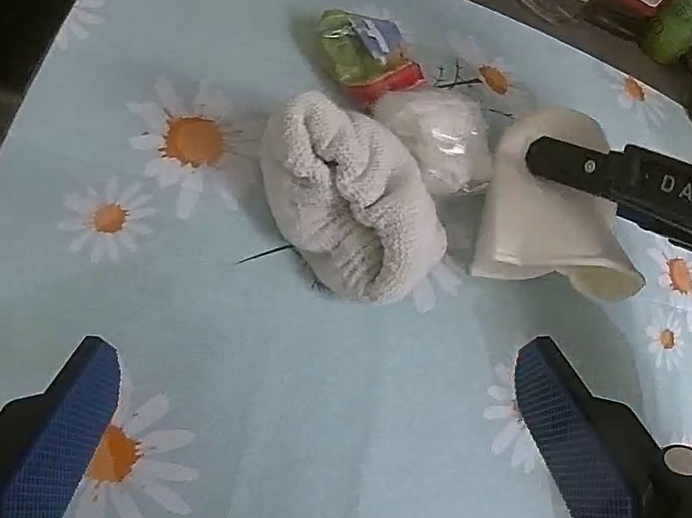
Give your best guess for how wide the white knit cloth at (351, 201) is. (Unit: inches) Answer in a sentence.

I'd estimate 2.2in.

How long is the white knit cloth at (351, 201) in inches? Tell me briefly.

Roughly 3.2in at its longest.

